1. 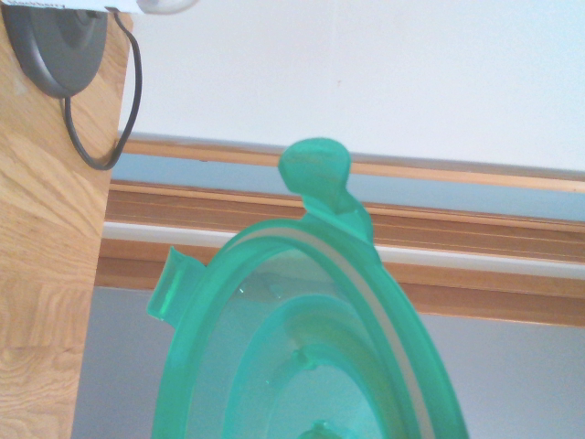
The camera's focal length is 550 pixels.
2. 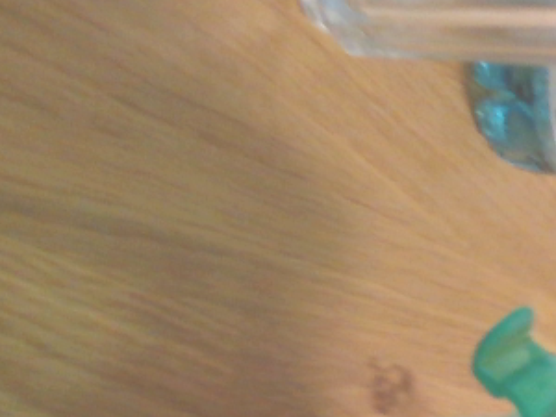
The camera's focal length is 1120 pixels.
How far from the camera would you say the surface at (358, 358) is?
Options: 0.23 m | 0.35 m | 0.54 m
0.35 m
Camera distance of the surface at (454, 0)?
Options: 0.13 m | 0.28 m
0.28 m
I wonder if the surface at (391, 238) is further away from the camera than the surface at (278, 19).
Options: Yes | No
Yes
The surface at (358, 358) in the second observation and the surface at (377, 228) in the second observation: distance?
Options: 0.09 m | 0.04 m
0.04 m
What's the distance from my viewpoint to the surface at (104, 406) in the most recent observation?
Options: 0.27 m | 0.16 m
0.27 m
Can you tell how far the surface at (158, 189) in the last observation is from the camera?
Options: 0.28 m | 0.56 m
0.28 m
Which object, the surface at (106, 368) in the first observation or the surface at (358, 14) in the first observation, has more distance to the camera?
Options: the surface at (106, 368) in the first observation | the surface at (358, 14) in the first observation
the surface at (106, 368) in the first observation
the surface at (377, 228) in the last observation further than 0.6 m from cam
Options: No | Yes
No
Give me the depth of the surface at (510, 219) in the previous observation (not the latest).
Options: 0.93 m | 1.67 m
1.67 m
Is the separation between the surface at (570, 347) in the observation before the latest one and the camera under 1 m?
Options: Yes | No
No
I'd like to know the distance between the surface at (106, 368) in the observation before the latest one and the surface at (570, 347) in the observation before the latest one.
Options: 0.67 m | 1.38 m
1.38 m
